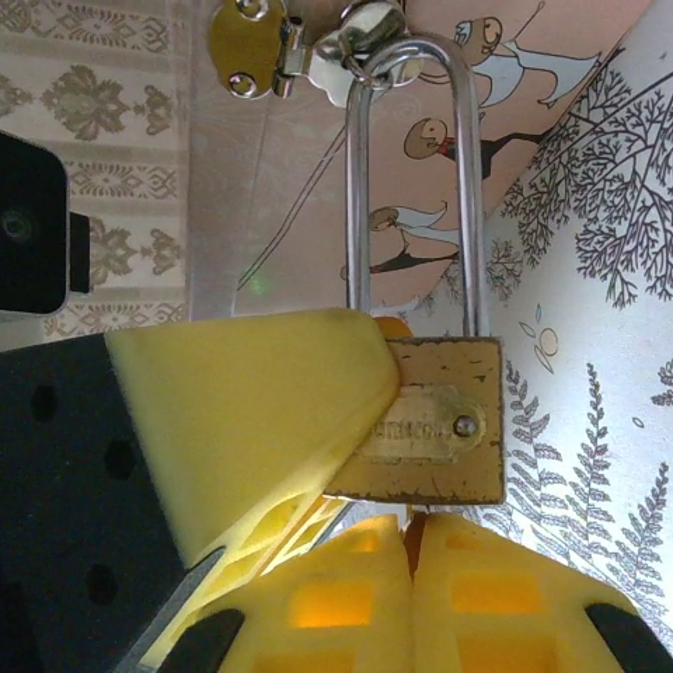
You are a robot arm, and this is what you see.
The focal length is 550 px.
Query: fingertips—the brass padlock at [431, 422] distance?
Result: around 1.0 in
Query: Along the hand's own axes, what displacement gets it to the key at [419, 515]?
Result: right: 0.0 in, up: 0.4 in, back: 0.1 in
